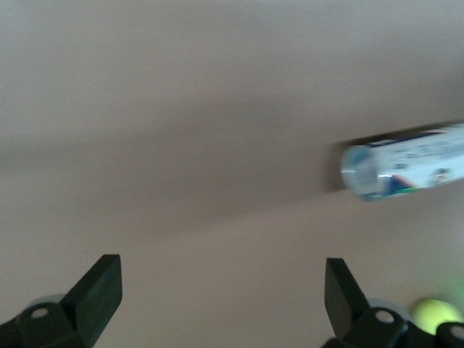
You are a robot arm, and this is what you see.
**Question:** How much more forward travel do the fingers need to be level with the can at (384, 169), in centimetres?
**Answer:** 26.3cm

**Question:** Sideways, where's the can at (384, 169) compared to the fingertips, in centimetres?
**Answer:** 18.1cm right

